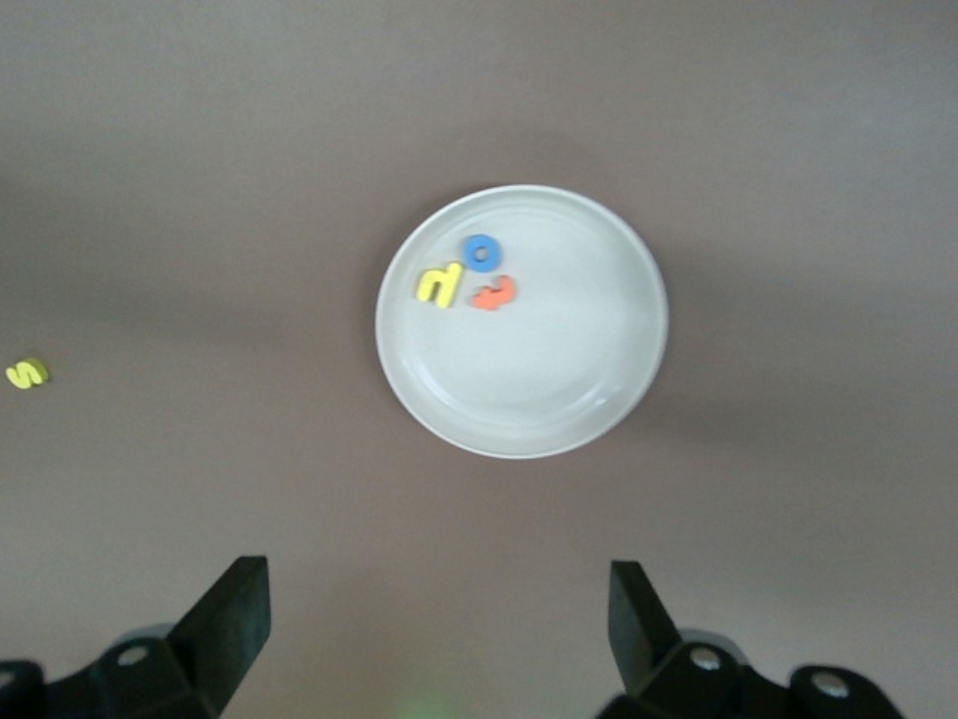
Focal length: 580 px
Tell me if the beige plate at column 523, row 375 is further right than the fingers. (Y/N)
Y

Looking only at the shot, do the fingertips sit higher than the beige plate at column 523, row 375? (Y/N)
N.

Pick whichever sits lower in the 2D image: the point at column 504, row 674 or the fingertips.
The point at column 504, row 674.

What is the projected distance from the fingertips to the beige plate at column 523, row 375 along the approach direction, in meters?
Approximately 0.271 m.

